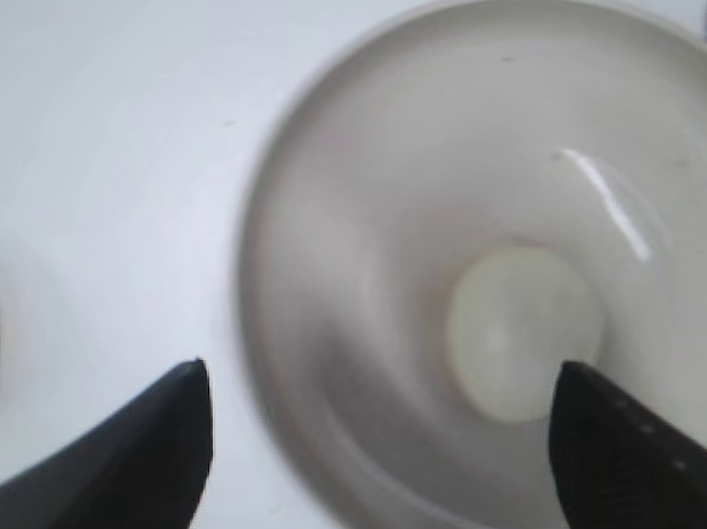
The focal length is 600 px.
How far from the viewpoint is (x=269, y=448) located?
0.232 metres

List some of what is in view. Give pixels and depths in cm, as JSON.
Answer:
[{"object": "egg", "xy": [520, 330], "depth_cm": 22.4}]

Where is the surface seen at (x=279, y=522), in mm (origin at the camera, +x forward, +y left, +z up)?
(233, 28, -98)

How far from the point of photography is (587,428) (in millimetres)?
100

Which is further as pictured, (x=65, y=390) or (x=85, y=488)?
(x=65, y=390)

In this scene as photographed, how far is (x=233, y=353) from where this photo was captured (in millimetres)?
231

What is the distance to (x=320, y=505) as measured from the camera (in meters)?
0.206

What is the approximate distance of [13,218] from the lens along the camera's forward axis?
9.21 inches

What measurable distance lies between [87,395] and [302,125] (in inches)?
5.20

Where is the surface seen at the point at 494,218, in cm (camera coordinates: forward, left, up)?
(22.3, -5.3, 1.7)

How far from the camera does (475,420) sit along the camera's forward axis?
0.737 feet

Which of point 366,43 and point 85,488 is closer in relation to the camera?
point 85,488

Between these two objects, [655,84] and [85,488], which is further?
[655,84]

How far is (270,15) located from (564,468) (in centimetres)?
19.2

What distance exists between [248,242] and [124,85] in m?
0.083

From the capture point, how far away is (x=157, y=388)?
10.5 cm

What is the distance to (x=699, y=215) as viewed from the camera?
0.725ft

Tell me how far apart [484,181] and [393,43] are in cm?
6.0
